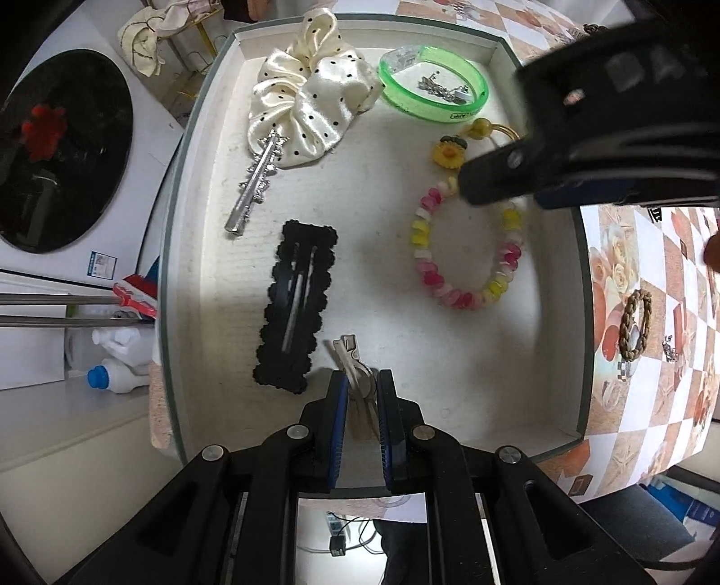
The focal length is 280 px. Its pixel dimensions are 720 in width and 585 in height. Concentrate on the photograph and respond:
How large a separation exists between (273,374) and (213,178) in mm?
119

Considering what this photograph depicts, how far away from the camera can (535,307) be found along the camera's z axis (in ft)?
0.45

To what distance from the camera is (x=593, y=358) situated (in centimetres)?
10.5

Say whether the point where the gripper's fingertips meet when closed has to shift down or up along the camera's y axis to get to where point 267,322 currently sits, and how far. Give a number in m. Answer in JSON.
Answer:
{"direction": "up", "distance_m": 0.027}

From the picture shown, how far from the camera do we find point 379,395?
0.322 ft

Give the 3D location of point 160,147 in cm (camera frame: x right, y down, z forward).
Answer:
(-64.3, -50.8, 59.5)

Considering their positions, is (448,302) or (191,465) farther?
(448,302)

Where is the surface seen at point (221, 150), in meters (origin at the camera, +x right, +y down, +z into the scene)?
(-0.089, -0.098, 0.137)

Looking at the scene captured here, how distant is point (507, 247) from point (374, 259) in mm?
73

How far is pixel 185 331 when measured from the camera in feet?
0.39

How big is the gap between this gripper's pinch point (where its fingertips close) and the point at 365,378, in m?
0.008

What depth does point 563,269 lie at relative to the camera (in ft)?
0.41

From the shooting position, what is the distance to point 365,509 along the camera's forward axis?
13.3cm

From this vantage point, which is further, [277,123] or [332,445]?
[277,123]

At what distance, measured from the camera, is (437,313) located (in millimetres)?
135

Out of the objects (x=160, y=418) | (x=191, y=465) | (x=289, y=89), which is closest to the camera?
(x=191, y=465)

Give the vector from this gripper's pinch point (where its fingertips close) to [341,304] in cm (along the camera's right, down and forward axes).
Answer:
(-1.0, -3.6, 0.3)

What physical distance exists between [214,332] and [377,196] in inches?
4.40

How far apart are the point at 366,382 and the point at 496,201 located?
0.306ft

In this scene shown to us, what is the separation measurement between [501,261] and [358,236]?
0.08 metres

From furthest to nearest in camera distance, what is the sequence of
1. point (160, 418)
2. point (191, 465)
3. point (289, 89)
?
point (160, 418) → point (289, 89) → point (191, 465)

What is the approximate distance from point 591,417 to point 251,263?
0.803ft

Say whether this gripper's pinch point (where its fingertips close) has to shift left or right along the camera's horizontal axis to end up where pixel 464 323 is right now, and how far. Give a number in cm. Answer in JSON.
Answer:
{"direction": "right", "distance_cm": 5.2}

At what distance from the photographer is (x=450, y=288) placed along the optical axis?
0.13 m

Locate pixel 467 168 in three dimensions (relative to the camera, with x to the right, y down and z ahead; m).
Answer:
(0.039, -0.053, 0.090)

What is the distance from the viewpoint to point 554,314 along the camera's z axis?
13.5 centimetres
